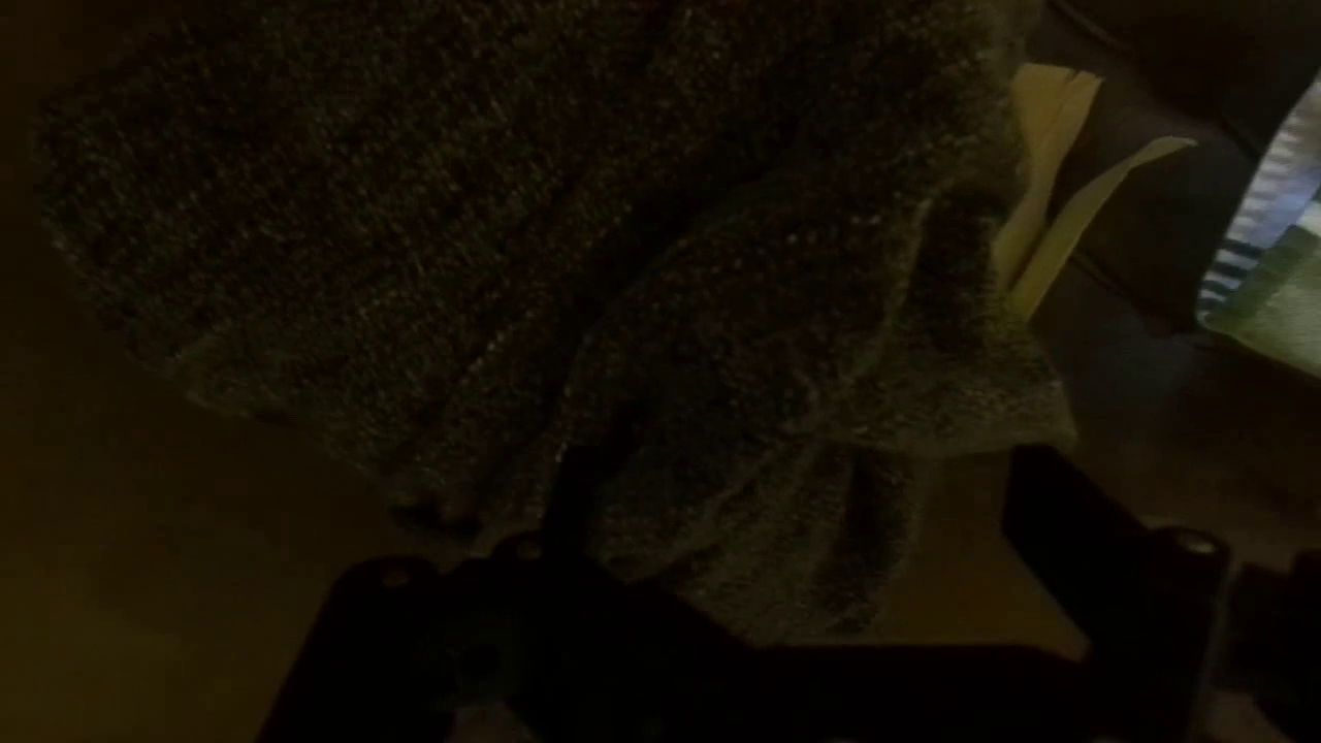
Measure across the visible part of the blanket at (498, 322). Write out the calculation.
True size ≈ 25.6 cm
Opposite edges: (110, 322), (1020, 322)
Size in pixels = 1020 − 110 = 910 px
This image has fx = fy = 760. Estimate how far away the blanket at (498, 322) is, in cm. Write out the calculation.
Distance from the camera = focal length × true size ÷ size in pixels = 760 × 25.6 ÷ 910 = 21.4 cm
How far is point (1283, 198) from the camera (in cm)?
35.8
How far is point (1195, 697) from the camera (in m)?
0.078
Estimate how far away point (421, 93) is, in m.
0.189
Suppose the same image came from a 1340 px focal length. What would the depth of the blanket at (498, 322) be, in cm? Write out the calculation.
Distance from the camera = focal length × true size ÷ size in pixels = 1340 × 25.6 ÷ 910 = 37.7 cm
